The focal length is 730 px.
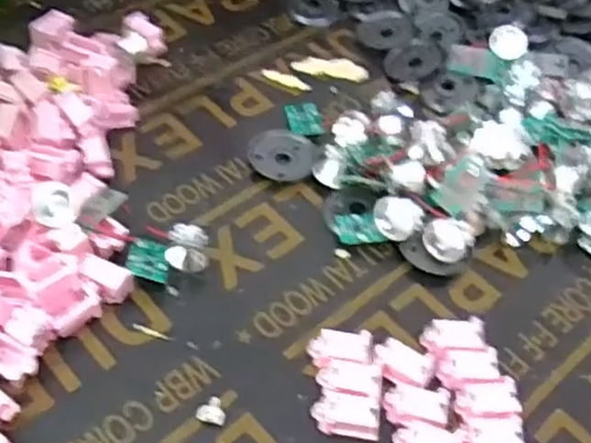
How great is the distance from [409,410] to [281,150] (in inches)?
7.33

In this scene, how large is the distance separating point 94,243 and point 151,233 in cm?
3.4

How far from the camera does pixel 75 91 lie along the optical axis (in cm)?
44.9

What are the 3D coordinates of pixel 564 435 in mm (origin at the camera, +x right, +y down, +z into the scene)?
(134, 107, 369)

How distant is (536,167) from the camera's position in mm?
451

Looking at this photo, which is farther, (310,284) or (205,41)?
(205,41)

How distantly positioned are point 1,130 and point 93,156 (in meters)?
0.05

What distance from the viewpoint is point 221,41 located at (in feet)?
1.74

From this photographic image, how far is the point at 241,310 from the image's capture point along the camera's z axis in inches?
15.63

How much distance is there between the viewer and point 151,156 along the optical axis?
458mm

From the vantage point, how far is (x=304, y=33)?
55.5 centimetres

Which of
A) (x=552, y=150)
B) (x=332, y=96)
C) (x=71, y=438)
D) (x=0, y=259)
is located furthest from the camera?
(x=332, y=96)

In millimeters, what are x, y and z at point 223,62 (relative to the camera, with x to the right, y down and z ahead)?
(-52, -115, 530)

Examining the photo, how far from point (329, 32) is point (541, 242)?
0.23 metres

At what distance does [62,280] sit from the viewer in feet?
1.21

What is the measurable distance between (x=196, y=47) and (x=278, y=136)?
11.6cm

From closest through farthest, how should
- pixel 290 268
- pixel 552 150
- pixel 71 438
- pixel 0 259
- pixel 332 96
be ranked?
pixel 71 438 < pixel 0 259 < pixel 290 268 < pixel 552 150 < pixel 332 96

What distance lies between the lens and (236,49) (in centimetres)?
53.0

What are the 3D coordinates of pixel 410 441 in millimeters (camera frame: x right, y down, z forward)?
(54, 104, 348)

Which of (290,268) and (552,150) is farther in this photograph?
(552,150)

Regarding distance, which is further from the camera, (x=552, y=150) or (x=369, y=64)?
(x=369, y=64)

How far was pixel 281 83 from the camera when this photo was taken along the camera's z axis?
1.696 ft

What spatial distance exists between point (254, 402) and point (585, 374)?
17.7 cm
